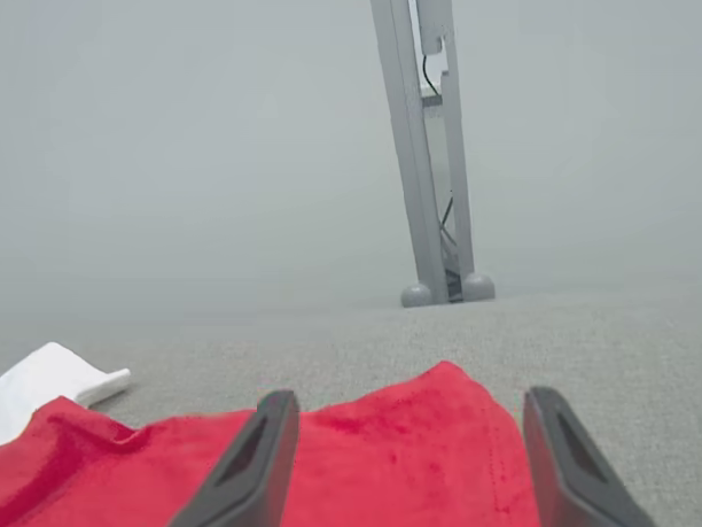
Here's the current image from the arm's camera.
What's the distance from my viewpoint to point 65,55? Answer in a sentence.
Point 65,55 sits about 665 millimeters away.
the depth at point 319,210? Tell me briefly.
Around 692 millimeters.
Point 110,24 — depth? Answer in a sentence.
That's 645 millimeters.
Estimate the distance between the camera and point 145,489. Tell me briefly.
About 268 millimeters.
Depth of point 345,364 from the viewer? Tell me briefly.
Estimated at 347 millimeters.
